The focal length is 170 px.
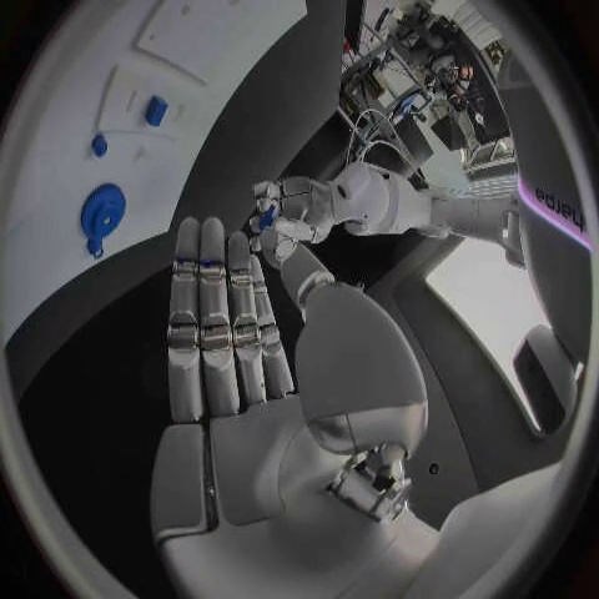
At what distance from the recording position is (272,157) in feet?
1.461

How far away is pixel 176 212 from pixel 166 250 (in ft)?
0.308

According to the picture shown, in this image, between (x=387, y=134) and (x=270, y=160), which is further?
(x=387, y=134)

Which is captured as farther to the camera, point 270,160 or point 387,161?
point 387,161

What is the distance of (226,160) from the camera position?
0.937ft

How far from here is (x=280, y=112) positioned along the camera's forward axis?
0.287 meters

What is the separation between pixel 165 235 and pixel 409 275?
3.268 metres

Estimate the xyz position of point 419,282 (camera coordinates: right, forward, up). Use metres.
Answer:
(2.008, 2.296, 0.214)

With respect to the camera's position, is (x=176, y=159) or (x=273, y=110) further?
(x=273, y=110)

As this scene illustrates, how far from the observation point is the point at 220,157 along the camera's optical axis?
26.2 cm

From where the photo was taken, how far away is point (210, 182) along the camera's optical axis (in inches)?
11.67

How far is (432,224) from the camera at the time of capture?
1.109 ft

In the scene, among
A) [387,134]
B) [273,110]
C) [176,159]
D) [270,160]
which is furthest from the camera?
[387,134]

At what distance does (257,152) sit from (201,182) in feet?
0.550

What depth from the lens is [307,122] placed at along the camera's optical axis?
41.1cm

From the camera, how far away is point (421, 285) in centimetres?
225.0

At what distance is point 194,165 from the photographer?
0.708ft

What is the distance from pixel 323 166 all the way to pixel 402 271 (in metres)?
2.481

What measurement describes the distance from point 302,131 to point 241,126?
0.973 feet

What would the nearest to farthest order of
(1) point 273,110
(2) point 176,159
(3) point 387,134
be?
(2) point 176,159 < (1) point 273,110 < (3) point 387,134

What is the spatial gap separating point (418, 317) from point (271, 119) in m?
2.507

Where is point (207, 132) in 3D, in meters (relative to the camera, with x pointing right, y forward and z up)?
(-0.130, 0.182, 0.197)

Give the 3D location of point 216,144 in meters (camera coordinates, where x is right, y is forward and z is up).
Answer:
(-0.136, 0.223, 0.213)
